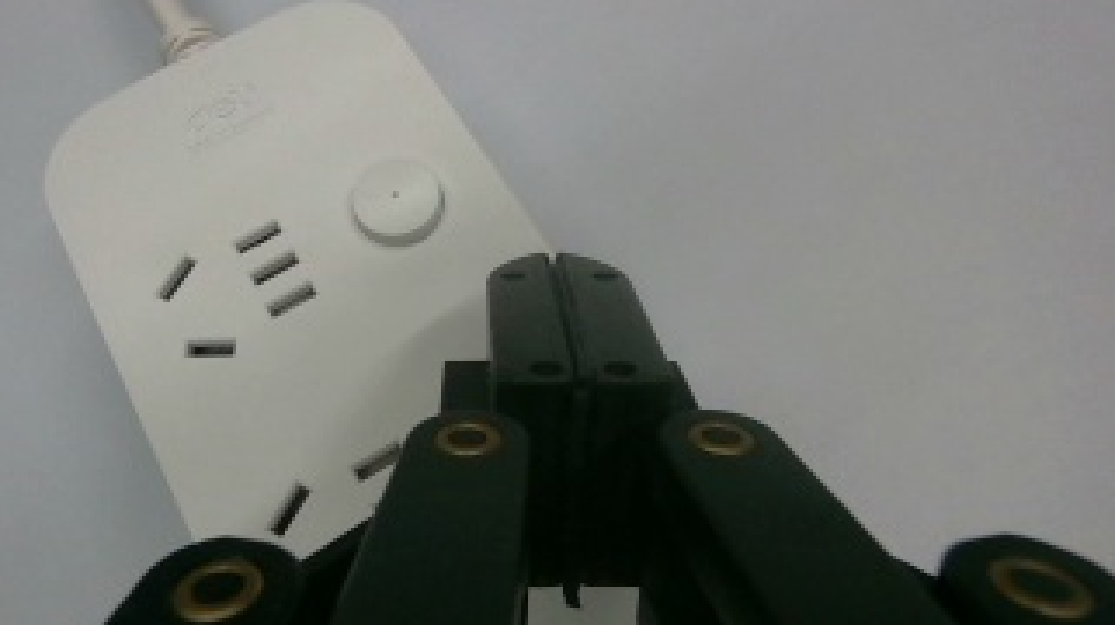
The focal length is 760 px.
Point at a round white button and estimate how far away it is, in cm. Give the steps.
Location: (394, 192)
Opposite edges: (352, 203), (442, 203)
Size in the image = 442 − 352 = 90 px
Physical size ≈ 1.5 cm
Distance = focal length × physical size / size in the image = 760 × 1.5 / 90 = 12.7 cm
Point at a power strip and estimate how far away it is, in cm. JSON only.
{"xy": [286, 210], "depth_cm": 12.5}
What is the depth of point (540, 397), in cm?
8.1
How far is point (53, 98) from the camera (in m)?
0.17
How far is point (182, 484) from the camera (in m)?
0.11
